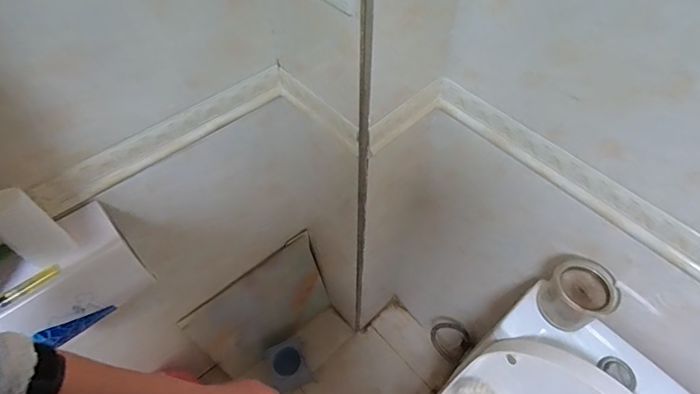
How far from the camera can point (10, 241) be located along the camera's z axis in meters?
0.52

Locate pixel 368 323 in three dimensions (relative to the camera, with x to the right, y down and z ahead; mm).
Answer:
(63, 434, 1424)

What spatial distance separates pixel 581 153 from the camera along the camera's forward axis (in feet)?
1.96

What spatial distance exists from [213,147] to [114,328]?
0.45 metres

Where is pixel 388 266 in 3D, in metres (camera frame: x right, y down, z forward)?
(0.102, 0.185, 1.102)

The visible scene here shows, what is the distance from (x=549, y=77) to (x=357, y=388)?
1.10m

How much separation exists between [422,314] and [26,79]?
39.03 inches

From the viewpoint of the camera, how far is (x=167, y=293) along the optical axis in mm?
925

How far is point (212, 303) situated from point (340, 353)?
1.657 ft

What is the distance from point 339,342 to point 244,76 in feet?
3.22

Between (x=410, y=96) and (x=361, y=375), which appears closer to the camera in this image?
(x=410, y=96)

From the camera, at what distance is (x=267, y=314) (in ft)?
4.09

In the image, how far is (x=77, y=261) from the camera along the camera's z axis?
1.925ft

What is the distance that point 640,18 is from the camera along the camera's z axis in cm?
47.0

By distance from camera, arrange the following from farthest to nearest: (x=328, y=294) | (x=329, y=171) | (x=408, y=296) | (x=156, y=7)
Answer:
(x=328, y=294) → (x=408, y=296) → (x=329, y=171) → (x=156, y=7)

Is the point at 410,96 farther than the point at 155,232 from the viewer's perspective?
No

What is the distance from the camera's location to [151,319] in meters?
0.93

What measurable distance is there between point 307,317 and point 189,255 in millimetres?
616

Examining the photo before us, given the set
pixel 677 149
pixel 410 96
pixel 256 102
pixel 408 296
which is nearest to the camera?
pixel 677 149

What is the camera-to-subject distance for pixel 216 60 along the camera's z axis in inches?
26.63

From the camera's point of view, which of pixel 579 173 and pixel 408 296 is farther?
pixel 408 296

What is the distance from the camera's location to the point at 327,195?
1.05 meters

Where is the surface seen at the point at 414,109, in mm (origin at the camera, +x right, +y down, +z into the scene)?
(111, -152, 717)
